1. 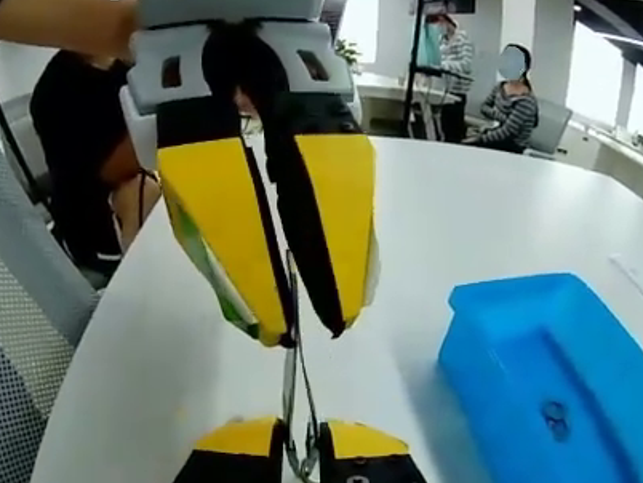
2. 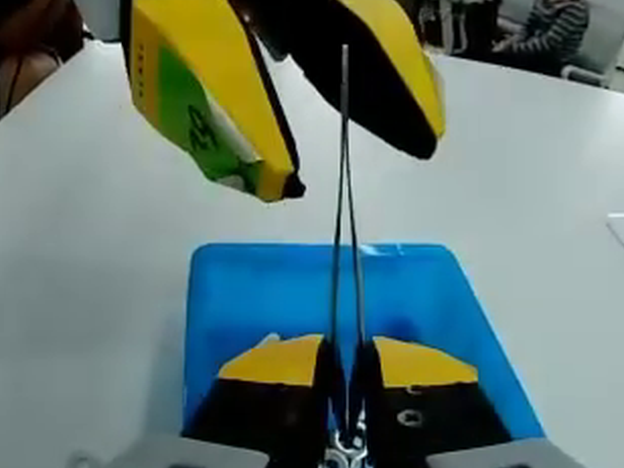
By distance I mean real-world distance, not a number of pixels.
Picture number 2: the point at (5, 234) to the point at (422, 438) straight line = 0.270 m.
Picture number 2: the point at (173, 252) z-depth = 0.248 m.
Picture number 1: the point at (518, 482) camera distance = 0.106 m.
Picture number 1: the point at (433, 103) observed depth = 1.997 m.
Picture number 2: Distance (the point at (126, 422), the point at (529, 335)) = 0.219 m.
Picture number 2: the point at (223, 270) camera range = 0.184 m.
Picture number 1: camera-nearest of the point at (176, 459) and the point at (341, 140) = The point at (341, 140).
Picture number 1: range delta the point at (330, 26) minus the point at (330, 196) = 0.588 m.
